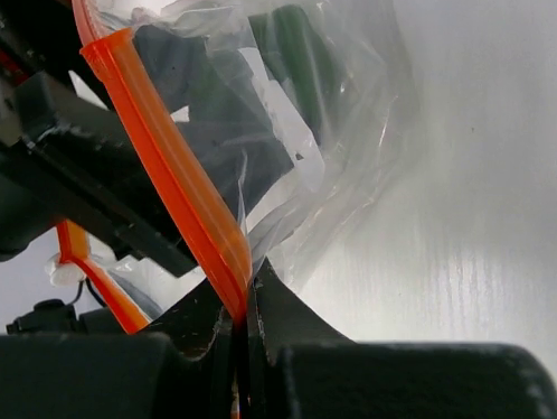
Depth order question: does pixel (x=502, y=288) come after pixel (x=549, y=131) going away from the camera? Answer yes or no. Yes.
Please estimate how far pixel (x=347, y=5) lies from pixel (x=489, y=286). Reply in plain English. The direct distance between pixel (x=347, y=5) and pixel (x=489, y=286) works out to 136mm.
Distance between pixel (x=340, y=16) and pixel (x=247, y=306) please
Reply in plain English. In the real scene, pixel (x=340, y=16) and pixel (x=247, y=306) are separated by 162mm, point to point.
Which is farther out, pixel (x=489, y=286) or pixel (x=247, y=306)? Reply in plain English. Out of pixel (x=489, y=286) and pixel (x=247, y=306), the one further from the camera is pixel (x=489, y=286).
Give me the depth of pixel (x=340, y=16). Reply in plain English. The camera is separated from pixel (x=340, y=16) by 205mm.
I'm checking: pixel (x=347, y=5) further than 100mm from the camera? Answer yes or no. Yes.
